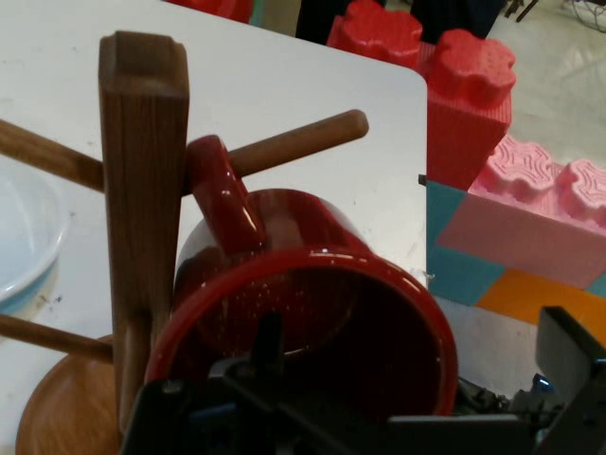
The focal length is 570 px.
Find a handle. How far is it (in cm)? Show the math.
Location: (220, 193)
Opposite edges: (195, 141), (248, 250)
Size in the image = sqrt((248 - 195)^2 + (250 - 141)^2) = 121 px
Real size ≈ 4.0 cm
Depth = focal length * real size / size in the image = 570 * 4.0 / 121 = 18.8 cm
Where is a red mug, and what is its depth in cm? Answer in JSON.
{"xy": [369, 341], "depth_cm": 24.6}
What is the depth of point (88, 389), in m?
0.393
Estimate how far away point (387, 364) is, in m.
0.229
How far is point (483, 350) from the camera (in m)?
1.175
